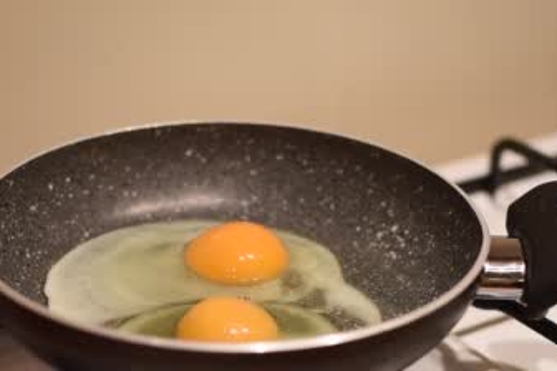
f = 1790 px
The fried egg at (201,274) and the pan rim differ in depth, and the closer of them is the pan rim.
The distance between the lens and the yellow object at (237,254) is 28 in.
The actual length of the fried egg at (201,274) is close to 5 in.
